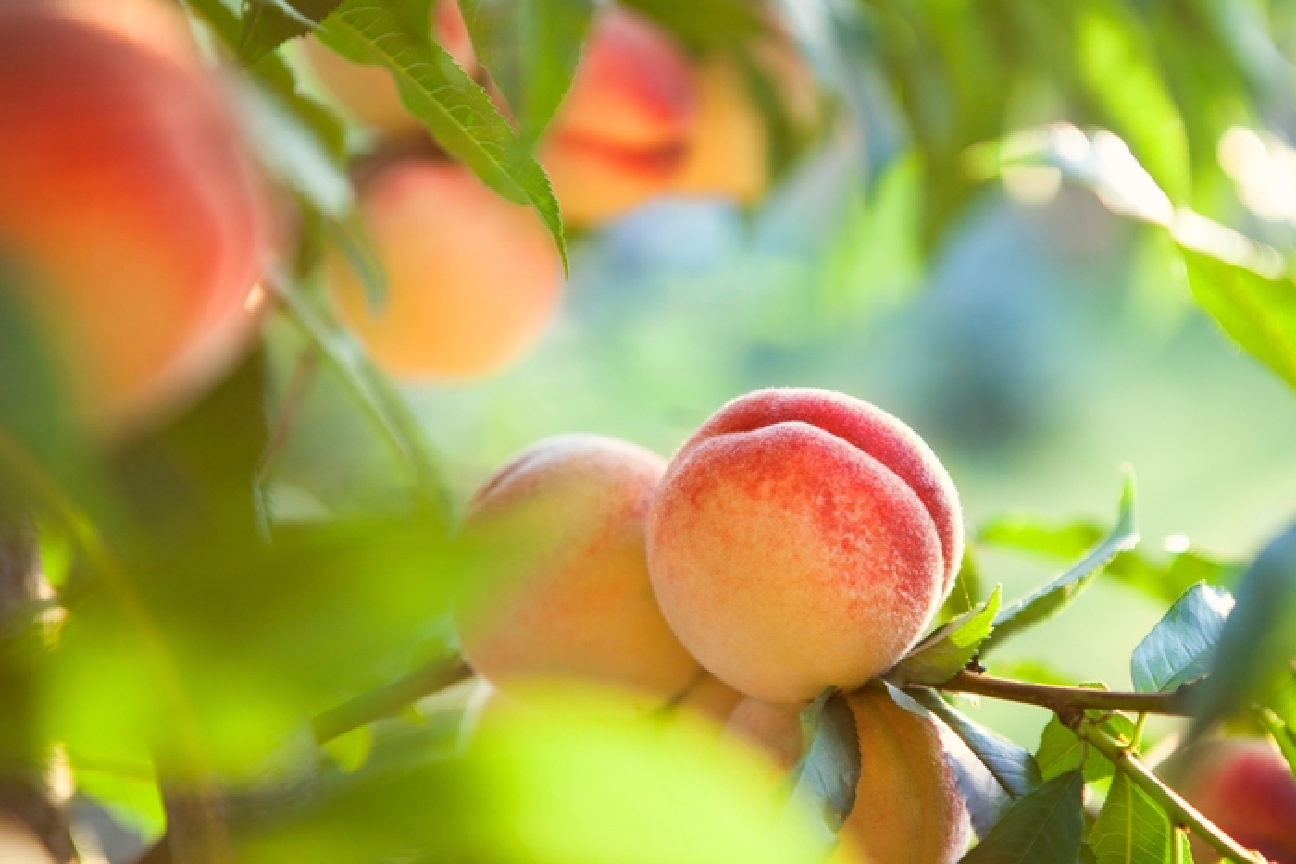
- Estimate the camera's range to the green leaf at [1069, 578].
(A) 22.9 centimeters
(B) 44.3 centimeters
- (B) 44.3 centimeters
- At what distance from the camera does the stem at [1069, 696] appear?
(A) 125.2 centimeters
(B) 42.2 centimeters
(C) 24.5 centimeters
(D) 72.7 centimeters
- (B) 42.2 centimeters
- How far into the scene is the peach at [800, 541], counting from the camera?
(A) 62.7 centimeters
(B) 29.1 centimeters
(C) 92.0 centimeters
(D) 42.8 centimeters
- (D) 42.8 centimeters
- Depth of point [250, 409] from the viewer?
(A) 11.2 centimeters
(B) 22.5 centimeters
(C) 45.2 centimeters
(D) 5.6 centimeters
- (C) 45.2 centimeters
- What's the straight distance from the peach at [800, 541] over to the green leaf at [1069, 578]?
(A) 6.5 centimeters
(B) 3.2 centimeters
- (A) 6.5 centimeters
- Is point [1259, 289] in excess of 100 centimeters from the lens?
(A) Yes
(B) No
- (B) No
